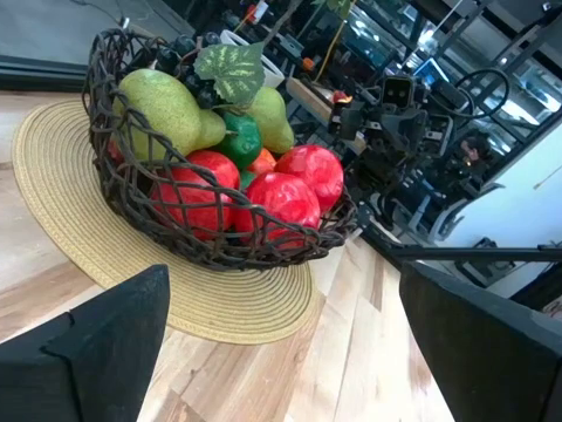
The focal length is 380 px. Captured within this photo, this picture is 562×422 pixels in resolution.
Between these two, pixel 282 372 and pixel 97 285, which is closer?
pixel 97 285

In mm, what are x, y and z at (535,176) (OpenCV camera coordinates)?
(3224, -438, 5070)

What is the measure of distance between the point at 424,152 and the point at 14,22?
3.013 metres

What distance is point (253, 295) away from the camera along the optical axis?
15.21 inches

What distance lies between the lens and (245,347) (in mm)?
328

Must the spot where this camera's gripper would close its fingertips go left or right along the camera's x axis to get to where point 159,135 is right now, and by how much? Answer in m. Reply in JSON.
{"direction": "left", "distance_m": 0.083}

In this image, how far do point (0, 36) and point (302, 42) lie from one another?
323.2 centimetres

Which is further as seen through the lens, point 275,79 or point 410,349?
point 275,79

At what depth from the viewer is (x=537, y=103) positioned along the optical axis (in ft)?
17.505

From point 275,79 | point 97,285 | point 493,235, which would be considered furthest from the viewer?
point 493,235

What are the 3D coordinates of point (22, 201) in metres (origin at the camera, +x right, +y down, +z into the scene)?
(-0.202, -0.008, 0.279)

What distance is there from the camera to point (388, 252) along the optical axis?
0.777m

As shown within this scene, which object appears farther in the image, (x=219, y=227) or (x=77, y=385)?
(x=219, y=227)

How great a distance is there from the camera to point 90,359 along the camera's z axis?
6.2 centimetres

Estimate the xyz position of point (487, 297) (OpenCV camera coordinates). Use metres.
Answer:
(0.044, 0.018, 0.084)

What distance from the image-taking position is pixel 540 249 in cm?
71.3

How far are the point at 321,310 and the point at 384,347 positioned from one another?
108 millimetres

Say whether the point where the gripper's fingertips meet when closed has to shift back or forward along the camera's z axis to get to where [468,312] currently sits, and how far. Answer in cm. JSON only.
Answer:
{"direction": "back", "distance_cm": 3.0}

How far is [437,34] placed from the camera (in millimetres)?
5098

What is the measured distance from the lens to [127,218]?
325 mm

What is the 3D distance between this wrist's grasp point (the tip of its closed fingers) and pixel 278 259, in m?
0.227

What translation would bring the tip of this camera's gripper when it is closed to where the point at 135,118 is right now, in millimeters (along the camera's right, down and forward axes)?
(-104, -85, 149)

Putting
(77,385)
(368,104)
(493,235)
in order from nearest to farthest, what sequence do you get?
1. (77,385)
2. (368,104)
3. (493,235)

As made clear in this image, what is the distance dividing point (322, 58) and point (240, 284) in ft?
15.378

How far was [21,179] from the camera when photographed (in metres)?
0.292

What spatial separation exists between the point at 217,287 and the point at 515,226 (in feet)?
19.161

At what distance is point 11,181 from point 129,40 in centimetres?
16.3
